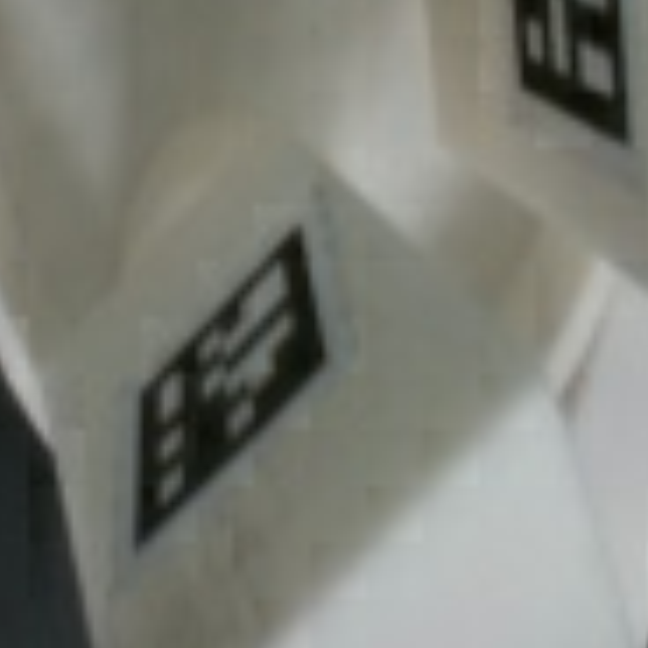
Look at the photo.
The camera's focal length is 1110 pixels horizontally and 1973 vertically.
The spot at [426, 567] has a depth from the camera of 0.080 meters.
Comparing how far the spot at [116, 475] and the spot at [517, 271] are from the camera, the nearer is the spot at [116, 475].
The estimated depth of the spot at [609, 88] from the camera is 0.111 meters.
